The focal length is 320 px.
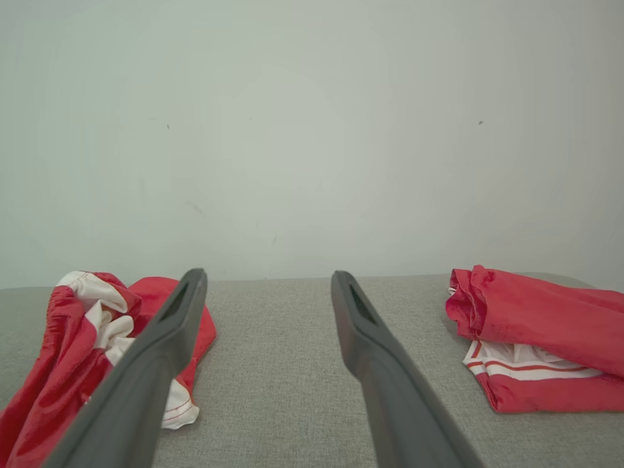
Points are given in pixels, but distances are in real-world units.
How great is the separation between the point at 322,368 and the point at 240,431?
0.089 metres

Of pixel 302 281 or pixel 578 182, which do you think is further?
pixel 578 182

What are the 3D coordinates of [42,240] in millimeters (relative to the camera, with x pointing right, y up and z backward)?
(-633, -11, -681)

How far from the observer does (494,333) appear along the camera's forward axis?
27.1cm

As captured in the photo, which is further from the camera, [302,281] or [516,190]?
[516,190]

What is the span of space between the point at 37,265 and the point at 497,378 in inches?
36.54

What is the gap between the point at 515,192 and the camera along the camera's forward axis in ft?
2.034

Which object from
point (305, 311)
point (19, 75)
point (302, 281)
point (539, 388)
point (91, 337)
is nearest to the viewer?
point (91, 337)

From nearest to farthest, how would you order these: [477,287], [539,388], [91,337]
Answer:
[91,337] < [539,388] < [477,287]

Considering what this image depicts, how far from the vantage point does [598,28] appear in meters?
0.550

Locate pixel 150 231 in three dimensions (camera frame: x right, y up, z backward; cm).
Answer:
(-35.1, 0.6, -66.5)

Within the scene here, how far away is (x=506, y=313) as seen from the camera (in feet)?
0.929

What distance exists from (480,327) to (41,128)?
83.6 cm

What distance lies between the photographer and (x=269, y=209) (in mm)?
644

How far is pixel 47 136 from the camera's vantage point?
2.032 feet

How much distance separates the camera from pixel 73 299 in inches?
8.38

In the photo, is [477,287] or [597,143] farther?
[597,143]

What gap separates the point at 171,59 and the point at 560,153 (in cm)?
70.3

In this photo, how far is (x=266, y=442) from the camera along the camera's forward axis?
0.215 m

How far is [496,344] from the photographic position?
0.929 feet

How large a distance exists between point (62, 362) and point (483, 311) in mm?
333

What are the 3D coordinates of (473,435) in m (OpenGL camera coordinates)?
(0.110, -0.138, -0.219)

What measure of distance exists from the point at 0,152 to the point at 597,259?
1241mm
